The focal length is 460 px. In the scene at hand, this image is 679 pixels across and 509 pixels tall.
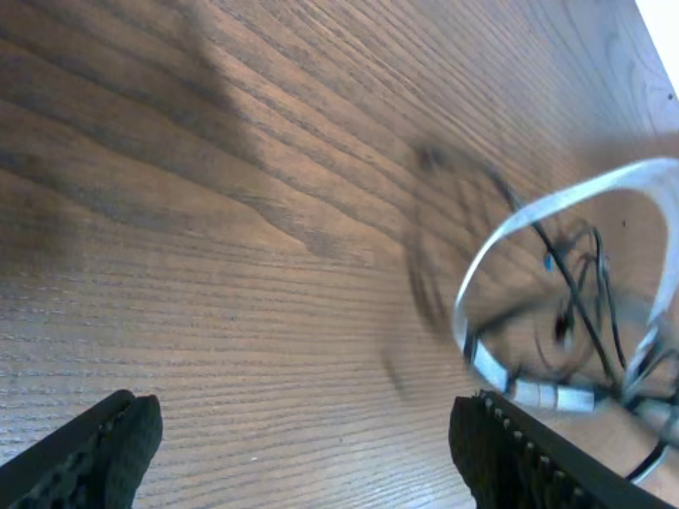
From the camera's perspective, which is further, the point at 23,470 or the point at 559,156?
the point at 559,156

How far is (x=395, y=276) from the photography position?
240 millimetres

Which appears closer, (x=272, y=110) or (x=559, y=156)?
(x=272, y=110)

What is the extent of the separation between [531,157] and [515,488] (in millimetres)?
323

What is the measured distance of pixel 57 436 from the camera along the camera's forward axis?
0.224ft

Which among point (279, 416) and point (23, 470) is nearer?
point (23, 470)

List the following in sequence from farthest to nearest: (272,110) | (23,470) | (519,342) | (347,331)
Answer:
(519,342) → (347,331) → (272,110) → (23,470)

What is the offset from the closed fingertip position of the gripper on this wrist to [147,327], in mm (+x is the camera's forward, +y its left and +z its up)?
(49, 54, 10)

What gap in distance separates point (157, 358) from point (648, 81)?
71.5 cm

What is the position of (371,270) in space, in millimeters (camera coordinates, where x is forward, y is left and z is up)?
(226, -15, -8)

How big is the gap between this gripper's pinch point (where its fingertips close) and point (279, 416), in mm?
100

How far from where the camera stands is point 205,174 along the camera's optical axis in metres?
0.156

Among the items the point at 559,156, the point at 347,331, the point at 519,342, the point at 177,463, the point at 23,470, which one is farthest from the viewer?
the point at 559,156

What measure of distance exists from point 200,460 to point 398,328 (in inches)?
4.78

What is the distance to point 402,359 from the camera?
0.250 meters

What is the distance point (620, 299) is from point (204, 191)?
0.584 meters

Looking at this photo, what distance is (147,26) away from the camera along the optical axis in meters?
0.138

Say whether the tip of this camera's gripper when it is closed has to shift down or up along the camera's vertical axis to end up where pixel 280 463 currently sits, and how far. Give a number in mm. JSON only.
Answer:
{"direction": "down", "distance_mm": 54}

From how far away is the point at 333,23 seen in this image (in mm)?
196

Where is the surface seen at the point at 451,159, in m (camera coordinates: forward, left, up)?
(0.274, -0.065, 0.056)

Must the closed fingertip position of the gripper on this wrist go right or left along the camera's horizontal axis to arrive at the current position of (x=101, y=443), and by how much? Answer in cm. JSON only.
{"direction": "left", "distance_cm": 3.3}

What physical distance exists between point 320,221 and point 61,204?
10.2 cm

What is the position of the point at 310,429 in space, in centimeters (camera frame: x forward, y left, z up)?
(20.2, 1.3, -7.7)

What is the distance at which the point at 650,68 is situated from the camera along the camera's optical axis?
62.7cm

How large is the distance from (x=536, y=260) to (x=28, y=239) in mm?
356

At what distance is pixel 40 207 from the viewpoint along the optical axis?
0.119 meters

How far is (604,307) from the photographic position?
0.538 meters
